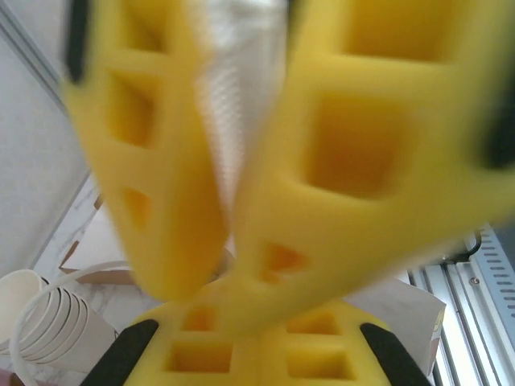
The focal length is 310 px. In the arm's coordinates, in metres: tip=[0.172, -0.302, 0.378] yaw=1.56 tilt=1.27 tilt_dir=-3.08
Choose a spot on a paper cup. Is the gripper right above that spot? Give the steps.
Paper cup: at (81, 357)
Spot straight below the gripper: (259, 290)
Gap right in the image ≈ -0.307 m
Gap up in the image ≈ 0.074 m, after correcting for the viewing angle (in raw pixels, the point is below the landing spot)
Image right, in the arm's axes = (cos(yaw), sin(yaw)) = (cos(1.56), sin(1.56)) = (0.011, 1.000)
Image up, in the arm's axes = (-sin(yaw), cos(yaw)) = (-1.000, 0.011)
Move = gap right × image right + gap up × image up = -0.307 × (0.011, 1.000) + 0.074 × (-1.000, 0.011) = (-0.077, -0.306) m
Target = tip + move = (0.172, -0.302) + (-0.077, -0.306) = (0.095, -0.608) m
Length of the move = √((-0.077)² + (-0.306)²) = 0.316 m
Lined up (within 0.02 m)? 0.316 ≥ 0.02, so no
